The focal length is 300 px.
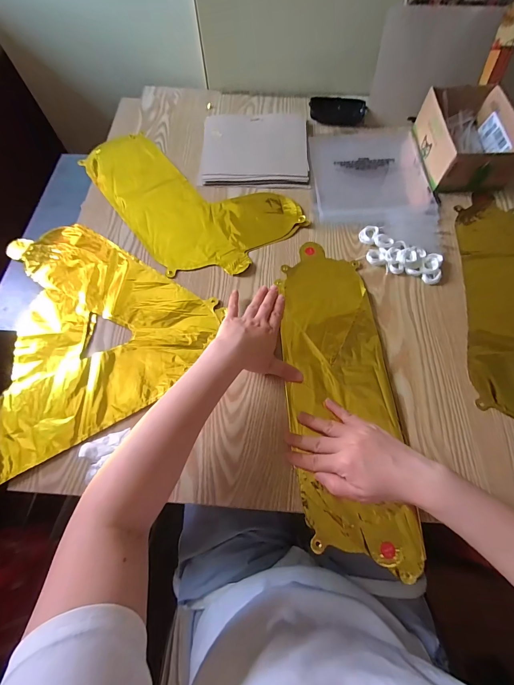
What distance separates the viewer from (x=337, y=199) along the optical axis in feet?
1.76

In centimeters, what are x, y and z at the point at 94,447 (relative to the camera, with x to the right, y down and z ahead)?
(-19.4, 12.5, 35.9)

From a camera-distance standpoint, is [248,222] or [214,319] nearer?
[214,319]

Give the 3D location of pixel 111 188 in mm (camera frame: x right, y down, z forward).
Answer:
(-268, -283, 552)

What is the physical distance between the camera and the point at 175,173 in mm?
568

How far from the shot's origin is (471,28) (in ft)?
1.73

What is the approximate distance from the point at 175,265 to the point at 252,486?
1.132ft

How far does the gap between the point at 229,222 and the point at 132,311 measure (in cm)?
22.1

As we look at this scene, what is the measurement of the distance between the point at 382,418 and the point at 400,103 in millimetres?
620

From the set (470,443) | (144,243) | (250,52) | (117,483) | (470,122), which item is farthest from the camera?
(250,52)

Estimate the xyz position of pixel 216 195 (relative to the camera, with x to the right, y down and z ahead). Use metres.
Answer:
(-0.073, -0.265, 0.542)

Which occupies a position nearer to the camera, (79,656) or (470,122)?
(79,656)

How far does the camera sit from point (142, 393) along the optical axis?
39.7 cm

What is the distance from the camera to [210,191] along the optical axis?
1.793 ft

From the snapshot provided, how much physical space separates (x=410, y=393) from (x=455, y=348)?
0.320 feet

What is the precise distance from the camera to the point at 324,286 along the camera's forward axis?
455mm

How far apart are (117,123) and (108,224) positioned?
27.5cm

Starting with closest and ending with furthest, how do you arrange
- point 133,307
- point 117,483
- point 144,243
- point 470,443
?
1. point 117,483
2. point 470,443
3. point 133,307
4. point 144,243

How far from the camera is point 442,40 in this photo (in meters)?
0.53

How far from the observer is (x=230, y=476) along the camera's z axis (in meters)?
0.36

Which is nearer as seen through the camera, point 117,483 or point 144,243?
point 117,483

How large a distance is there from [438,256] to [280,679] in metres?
0.52

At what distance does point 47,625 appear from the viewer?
18.6 centimetres
